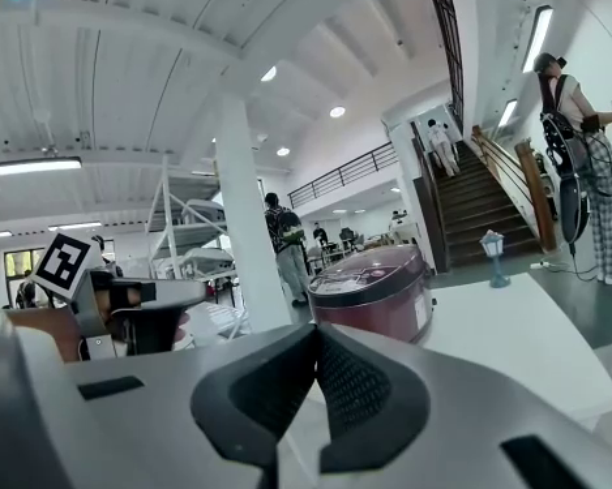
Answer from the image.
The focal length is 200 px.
- Work out how far point (474, 144) is from the camera's viewpoint. (in metres) No need to be exact. Just the number.
= 3.6
- Taking depth into account, what's the distance between point (475, 299) and point (148, 189) (metres)? No need to be exact. Just the number.
= 4.9
- Range to point (491, 189) (metres)? No need to be exact. Just the number.
= 2.6
- Need depth of point (146, 209) from the camera. (in metres) No need to be exact. Just the number.
= 3.9
